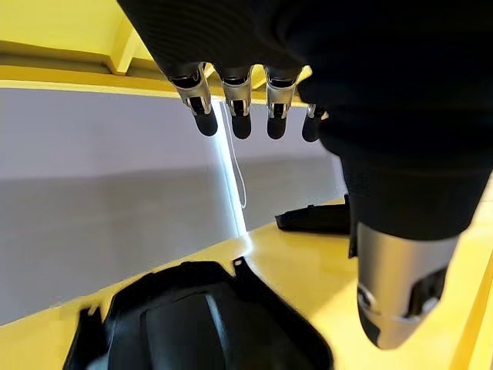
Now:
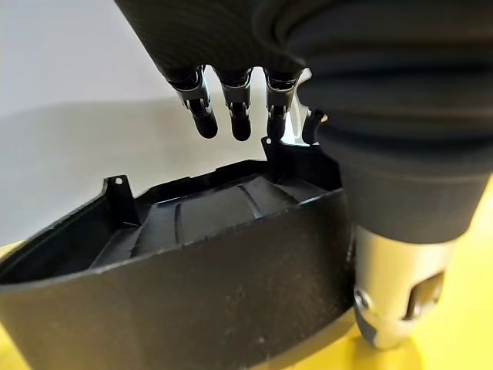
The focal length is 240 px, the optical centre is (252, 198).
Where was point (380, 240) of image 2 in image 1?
on the gripper
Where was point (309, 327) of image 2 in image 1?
out of view
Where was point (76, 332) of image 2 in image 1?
out of view
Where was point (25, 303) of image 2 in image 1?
out of view
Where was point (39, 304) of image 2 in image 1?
out of view
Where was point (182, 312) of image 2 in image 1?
out of view
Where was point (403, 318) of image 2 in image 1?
on the gripper
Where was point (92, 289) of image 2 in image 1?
out of view
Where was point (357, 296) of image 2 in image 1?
on the gripper
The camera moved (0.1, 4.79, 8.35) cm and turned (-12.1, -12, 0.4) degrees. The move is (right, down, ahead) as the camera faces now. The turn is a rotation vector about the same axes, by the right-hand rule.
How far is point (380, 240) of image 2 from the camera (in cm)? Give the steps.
Same point in image 1: it moves with the camera, so can't triangulate
Depth by eye ≈ 6.9 cm
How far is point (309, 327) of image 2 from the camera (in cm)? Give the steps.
Same point in image 1: out of view, so can't triangulate
Depth by eye ≈ 10.1 cm
